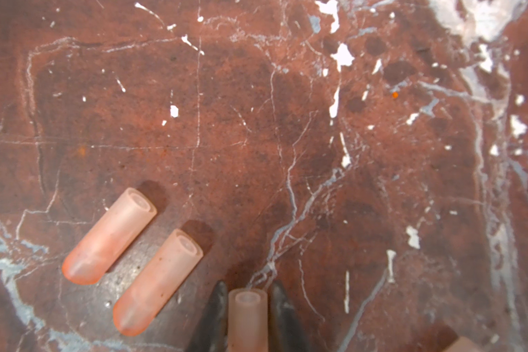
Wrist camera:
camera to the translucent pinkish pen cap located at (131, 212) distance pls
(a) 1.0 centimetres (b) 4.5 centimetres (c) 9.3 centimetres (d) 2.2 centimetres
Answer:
(c)
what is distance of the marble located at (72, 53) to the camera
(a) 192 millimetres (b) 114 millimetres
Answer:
(b)
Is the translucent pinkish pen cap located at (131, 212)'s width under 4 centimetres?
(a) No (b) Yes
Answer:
(b)
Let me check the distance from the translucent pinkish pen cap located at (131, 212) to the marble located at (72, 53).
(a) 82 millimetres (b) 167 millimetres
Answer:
(a)
